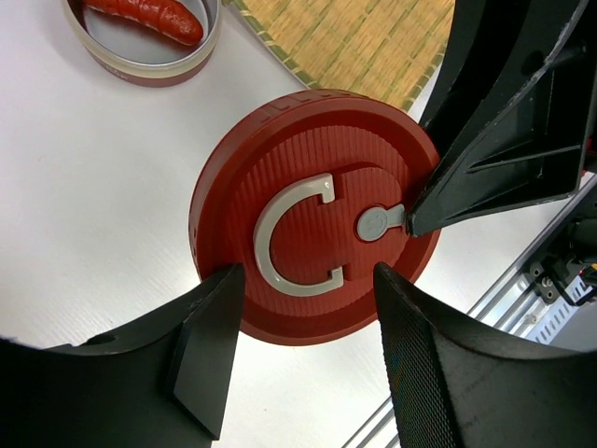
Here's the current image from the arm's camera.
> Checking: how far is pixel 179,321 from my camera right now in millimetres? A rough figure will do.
87 mm.
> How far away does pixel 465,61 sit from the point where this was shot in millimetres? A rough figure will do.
167 mm.
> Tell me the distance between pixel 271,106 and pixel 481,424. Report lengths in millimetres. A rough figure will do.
113 mm.
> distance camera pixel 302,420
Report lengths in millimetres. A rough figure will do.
388 mm.
